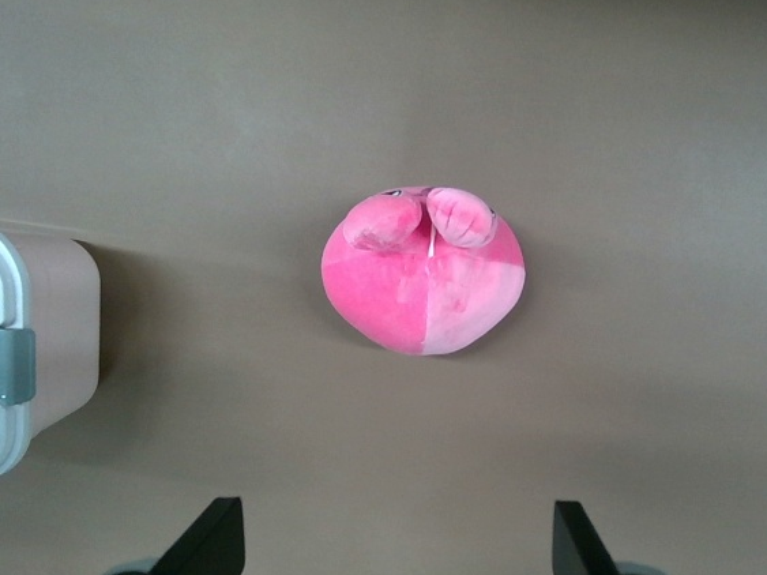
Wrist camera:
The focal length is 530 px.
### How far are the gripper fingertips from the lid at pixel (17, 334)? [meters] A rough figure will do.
approx. 0.43 m

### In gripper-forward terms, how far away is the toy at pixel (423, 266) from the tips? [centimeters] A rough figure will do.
approx. 26 cm

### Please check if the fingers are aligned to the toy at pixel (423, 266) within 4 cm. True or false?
false

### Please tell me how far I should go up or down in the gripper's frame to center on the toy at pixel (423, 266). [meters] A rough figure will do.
up by 0.07 m

